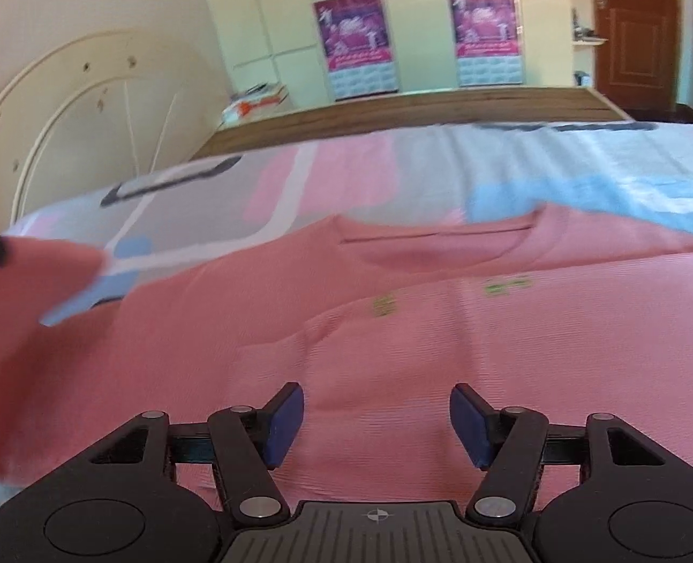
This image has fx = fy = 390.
Input: How far apart, point to point, are the small pink ribbed shirt at [512, 332] and the bedsheet at [619, 166]?
Output: Roughly 242 millimeters.
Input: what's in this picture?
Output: a pink garment is spread out on a bed with a patterned sheet, seen from just behind a dark two-part gripper.
Input: What's the z-distance of the brown door at [638, 10] from the camera?
Output: Roughly 1768 millimeters.
Input: Checking: how far is the cream headboard at [73, 107] from the surface at [226, 142]?
Output: Roughly 844 millimeters.
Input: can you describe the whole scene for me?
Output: a pink long-sleeved top lies on a bed covered with a grey, pink and blue patterned sheet, with the gripper's dark jaws in the foreground. behind the bed there's a pale wall with two matching purple and pink posters. a brown door is off to the right, and a cream headboard is on the left.
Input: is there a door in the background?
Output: yes, a brown one
Input: What is the distance between the camera and the small pink ribbed shirt at [512, 332]?
Output: Roughly 197 millimeters.
